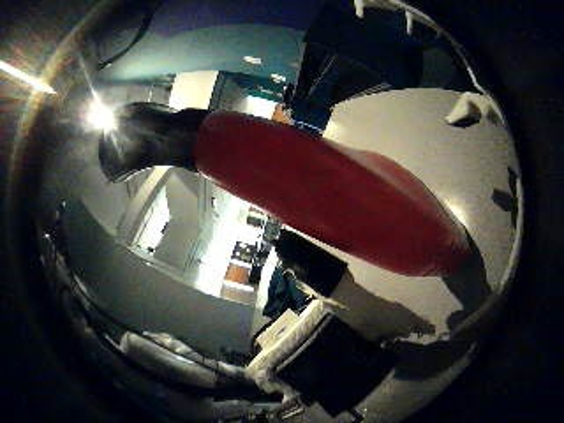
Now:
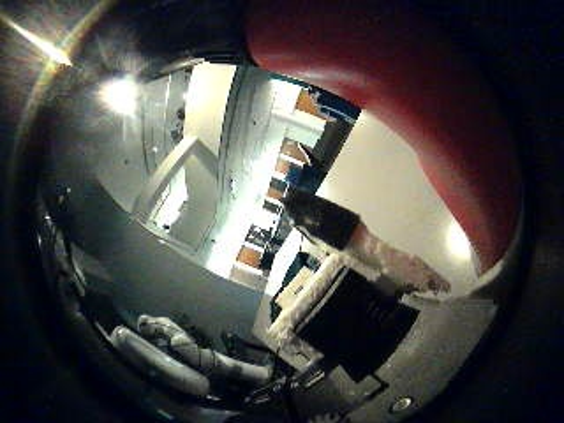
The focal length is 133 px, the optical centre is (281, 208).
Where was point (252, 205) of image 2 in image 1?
[236, 221]
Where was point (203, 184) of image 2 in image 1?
[185, 204]
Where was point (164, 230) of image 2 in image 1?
[149, 252]
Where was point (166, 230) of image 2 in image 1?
[151, 252]
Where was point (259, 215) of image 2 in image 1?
[244, 231]
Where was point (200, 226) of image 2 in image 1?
[184, 247]
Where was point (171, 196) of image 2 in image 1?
[154, 218]
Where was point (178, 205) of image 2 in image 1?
[161, 226]
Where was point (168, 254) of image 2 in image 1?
[155, 276]
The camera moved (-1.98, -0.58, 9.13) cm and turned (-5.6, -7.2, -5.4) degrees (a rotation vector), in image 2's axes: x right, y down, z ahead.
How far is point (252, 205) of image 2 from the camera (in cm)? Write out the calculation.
Same point in image 1: (236, 221)
Lens distortion: small
Without the rotation = (236, 221) rotated by (5.6, 7.2, 5.4) degrees = (254, 204)
Shift in x = 254 - 252 = 2 px, too small to triangulate
Depth by eye: about 678.7 cm
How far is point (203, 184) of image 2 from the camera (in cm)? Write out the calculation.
Same point in image 1: (185, 204)
Lens distortion: too large to triangulate
Depth by eye: about 418.6 cm
